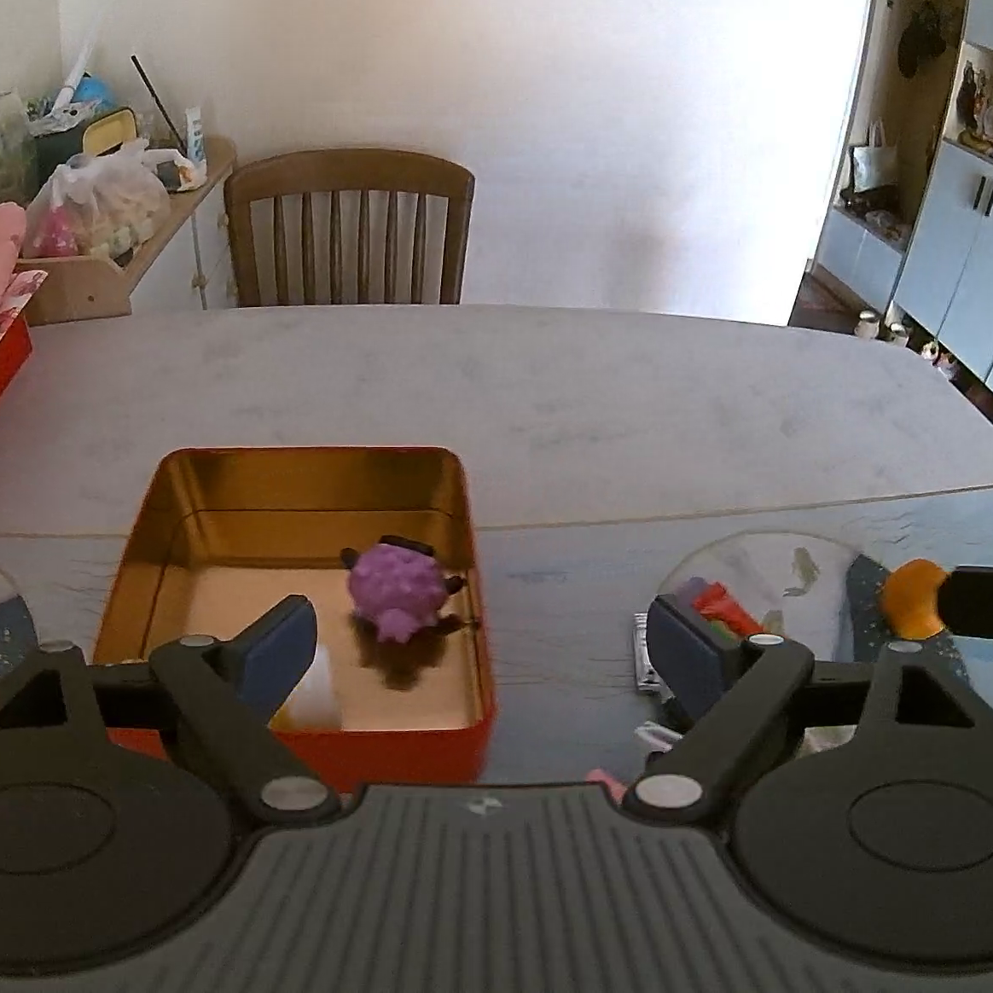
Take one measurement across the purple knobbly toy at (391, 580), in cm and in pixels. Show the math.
Physical span: about 5.3 cm
Opposite edges: (364, 553), (436, 624)
Apparent span = sqrt((436 - 364)^2 + (624 - 553)^2) = 101 px
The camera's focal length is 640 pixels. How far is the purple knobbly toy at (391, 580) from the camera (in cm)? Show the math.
Distance from the camera = focal length * physical span / apparent span = 640 * 5.3 / 101 = 33.6 cm
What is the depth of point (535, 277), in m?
1.335
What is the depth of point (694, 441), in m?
0.510
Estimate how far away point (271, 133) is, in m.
1.057
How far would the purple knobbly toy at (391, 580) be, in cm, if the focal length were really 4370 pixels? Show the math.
Distance from the camera = focal length * physical span / apparent span = 4370 * 5.3 / 101 = 229.3 cm
